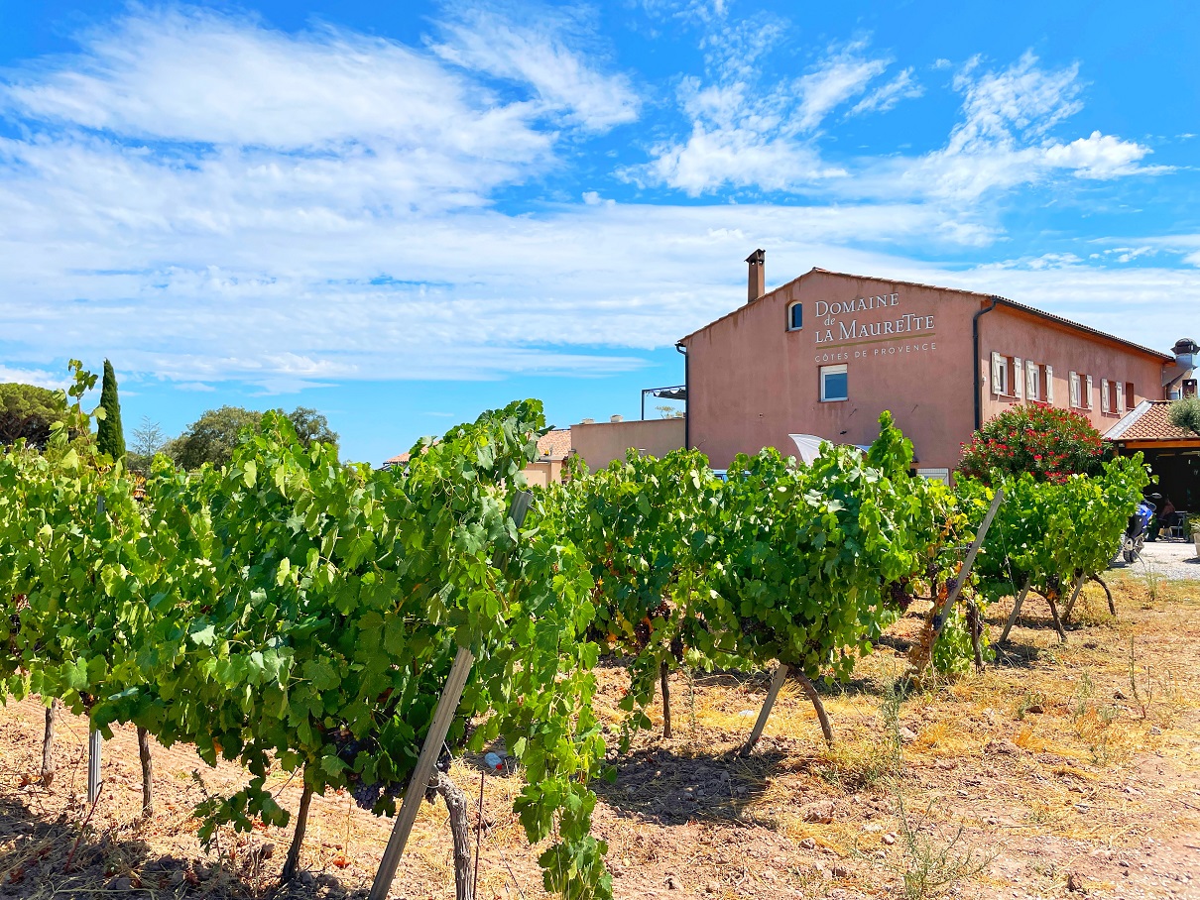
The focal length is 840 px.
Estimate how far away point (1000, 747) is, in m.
5.516
